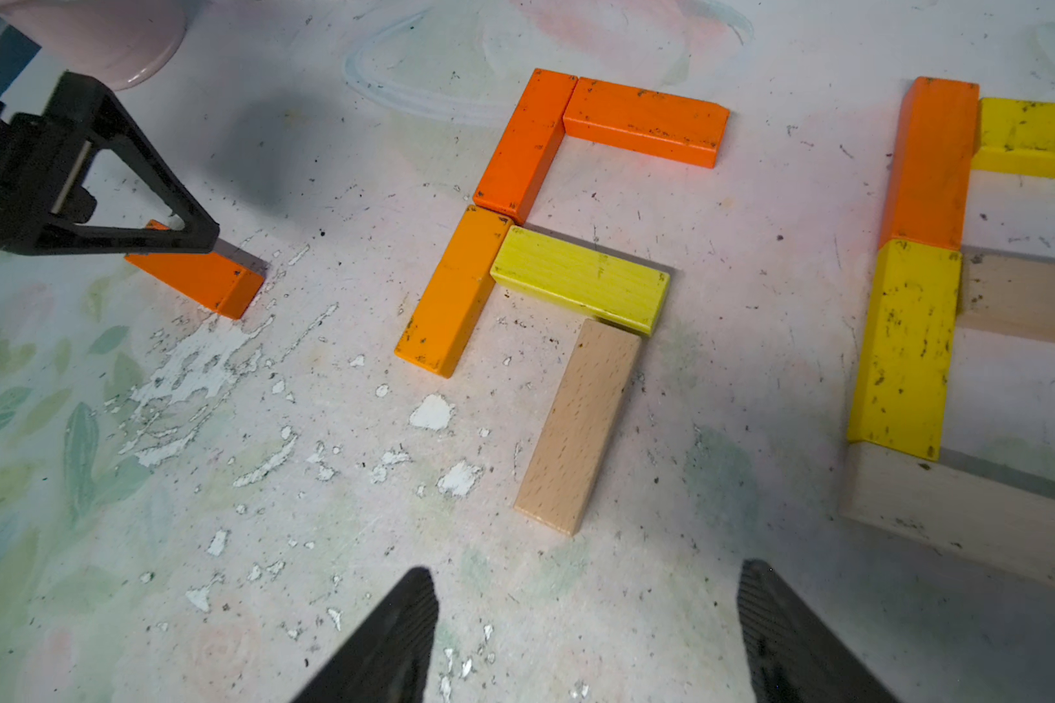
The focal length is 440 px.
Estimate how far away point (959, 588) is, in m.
0.17
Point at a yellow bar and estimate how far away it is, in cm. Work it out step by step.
Location: (593, 282)
Opposite edges: (499, 251), (661, 306)
Size in pixels = √((661 − 499)² + (306 − 251)²) = 171 px
Physical size ≈ 9.0 cm
Depth = focal length × physical size ÷ size in pixels = 440 × 9.0 ÷ 171 = 23.2 cm
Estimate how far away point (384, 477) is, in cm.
22.3
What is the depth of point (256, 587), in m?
0.22
